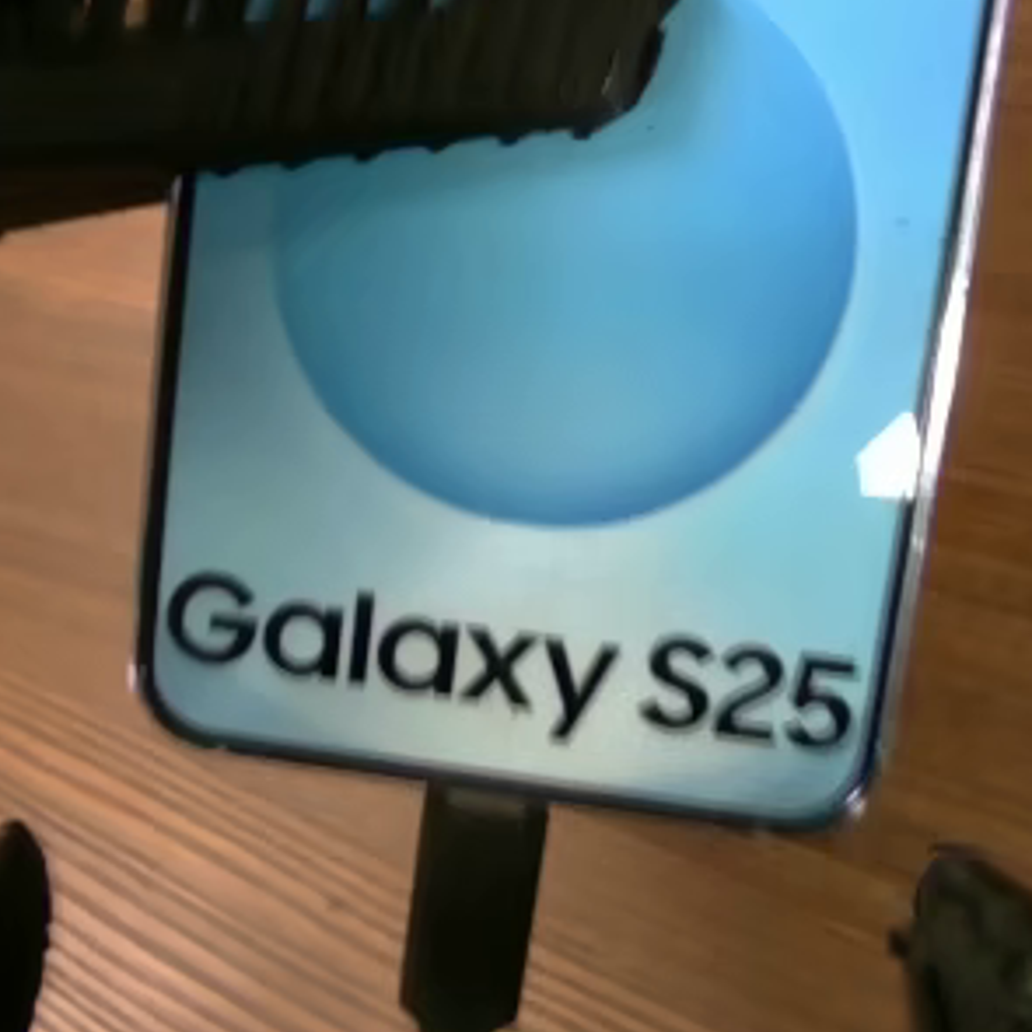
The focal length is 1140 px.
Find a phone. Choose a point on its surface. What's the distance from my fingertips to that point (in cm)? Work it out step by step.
Where the fingertips would meet: pixel (476, 896), depth: about 9.5 cm
Phone: pixel (554, 379), depth: about 10.2 cm
Ahead = object depth - fingertip depth = 10.2 - 9.5 = 0.7 cm
Right of the fingertips: about 0.7 cm
Down from the fingertips: about -4.4 cm
Total distance = sqrt(ahead^2 + right^2 + down^2) = sqrt(0.7^2 + 0.7^2 + (-4.4)^2) = 4.5 cm
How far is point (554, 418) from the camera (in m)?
0.102
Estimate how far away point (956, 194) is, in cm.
10.1
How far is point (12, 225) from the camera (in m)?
0.126
